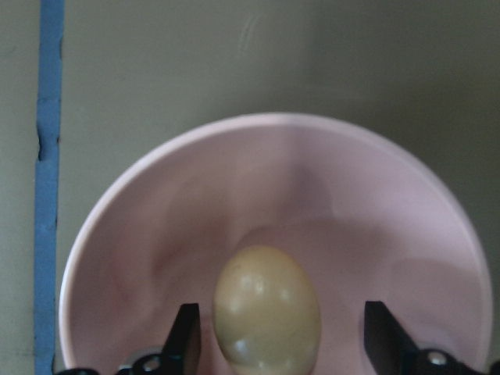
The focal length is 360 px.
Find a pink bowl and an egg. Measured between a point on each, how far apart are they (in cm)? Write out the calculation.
Pink bowl: at (316, 187), depth ~ 14.8 cm
Egg: at (266, 318), depth ~ 13.0 cm
Gap in the image plane ~ 5.1 cm
Depth gap = 14.8 - 13.0 = 1.8 cm
Distance = sqrt(gap in the image plane**2 + depth gap**2) = sqrt(5.1**2 + 1.8**2) = 5.4 cm
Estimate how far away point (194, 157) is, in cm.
12.3
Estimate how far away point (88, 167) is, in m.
0.161
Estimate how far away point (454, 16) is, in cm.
15.3
